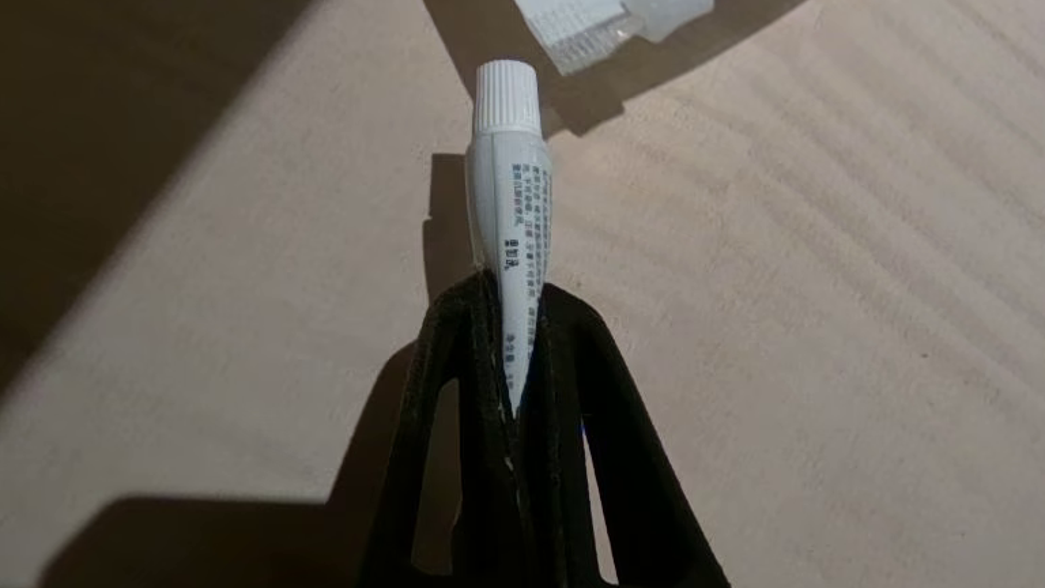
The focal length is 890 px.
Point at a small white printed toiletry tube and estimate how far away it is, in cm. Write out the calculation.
Position in the image: (510, 203)
Edge pixels: (471, 236), (550, 236)
Size in pixels = 550 - 471 = 79 px
Physical size ≈ 1.1 cm
Depth = focal length · physical size / size in pixels = 890 · 1.1 / 79 = 12.4 cm
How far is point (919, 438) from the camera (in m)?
0.158
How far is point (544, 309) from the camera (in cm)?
11.9
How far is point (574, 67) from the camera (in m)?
0.159
